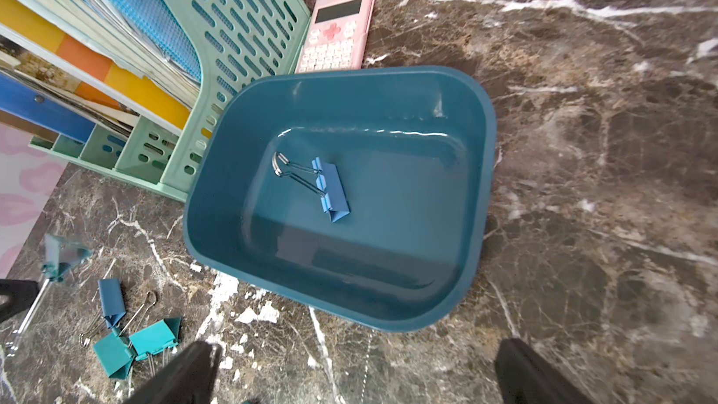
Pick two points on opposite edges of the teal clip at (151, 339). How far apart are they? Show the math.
Actual span ≈ 5.1 cm
Opposite edges: (133, 348), (179, 328)
Apparent span = √((179 - 133)² + (348 - 328)²) = 50 px
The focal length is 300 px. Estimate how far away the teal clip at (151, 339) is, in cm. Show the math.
Depth = focal length · actual span / apparent span = 300 · 5.1 / 50 = 30.6 cm
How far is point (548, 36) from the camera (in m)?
0.248
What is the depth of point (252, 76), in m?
0.318
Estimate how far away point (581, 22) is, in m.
0.241
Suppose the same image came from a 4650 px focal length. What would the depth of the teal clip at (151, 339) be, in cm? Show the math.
Depth = focal length · actual span / apparent span = 4650 · 5.1 / 50 = 474.3 cm
